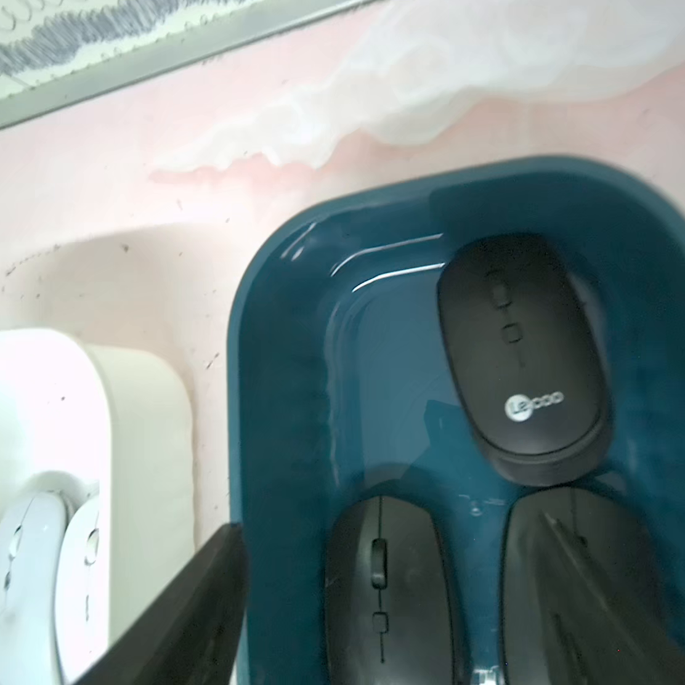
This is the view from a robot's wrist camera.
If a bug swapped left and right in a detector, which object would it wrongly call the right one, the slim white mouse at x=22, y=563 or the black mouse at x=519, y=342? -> the slim white mouse
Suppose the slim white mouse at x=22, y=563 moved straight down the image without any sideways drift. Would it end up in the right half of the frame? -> no
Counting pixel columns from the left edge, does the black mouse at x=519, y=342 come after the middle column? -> yes
